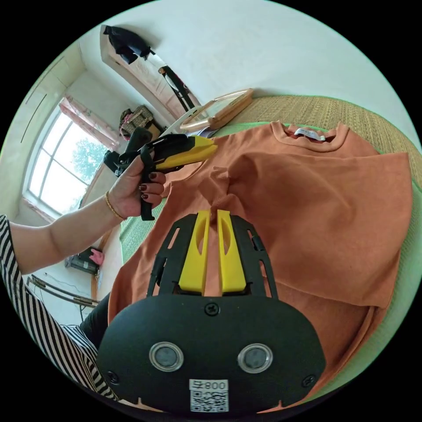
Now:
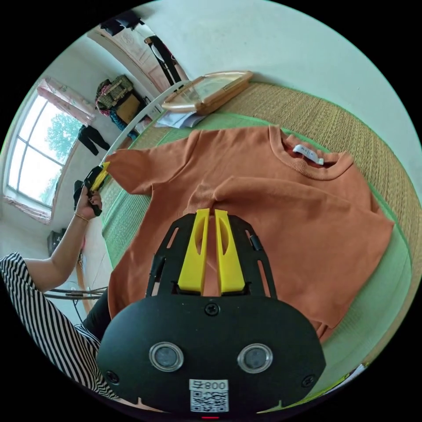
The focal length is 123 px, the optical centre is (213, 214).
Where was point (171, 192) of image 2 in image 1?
[188, 188]
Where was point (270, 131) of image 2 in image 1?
[273, 126]
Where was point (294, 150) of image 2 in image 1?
[295, 133]
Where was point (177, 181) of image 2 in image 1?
[194, 178]
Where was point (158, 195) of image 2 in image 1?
[175, 190]
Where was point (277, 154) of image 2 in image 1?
[281, 140]
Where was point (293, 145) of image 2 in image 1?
[294, 130]
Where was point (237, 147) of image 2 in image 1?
[246, 144]
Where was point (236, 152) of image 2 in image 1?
[246, 147]
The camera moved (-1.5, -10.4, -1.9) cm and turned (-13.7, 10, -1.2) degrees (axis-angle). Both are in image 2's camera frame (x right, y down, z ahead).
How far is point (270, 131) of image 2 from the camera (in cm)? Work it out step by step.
In image 1: (273, 126)
Lens distortion: too large to triangulate
Estimated depth: about 25.9 cm
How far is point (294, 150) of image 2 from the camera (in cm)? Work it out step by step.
In image 1: (295, 133)
Lens distortion: too large to triangulate
Estimated depth: about 23.3 cm
